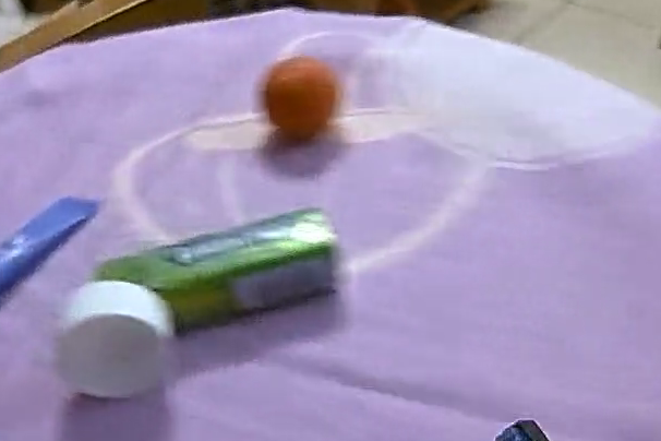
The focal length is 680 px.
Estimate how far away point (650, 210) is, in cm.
22.5
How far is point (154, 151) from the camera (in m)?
0.33
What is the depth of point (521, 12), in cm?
201.7
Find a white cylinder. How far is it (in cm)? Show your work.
Pixel: (115, 338)
Edges: (108, 398), (120, 283)
Apparent span = √((120 - 108)² + (398 - 283)²) = 116 px
Real span ≈ 3.8 cm
Distance from the camera = focal length × real span / apparent span = 680 × 3.8 / 116 = 22.3 cm
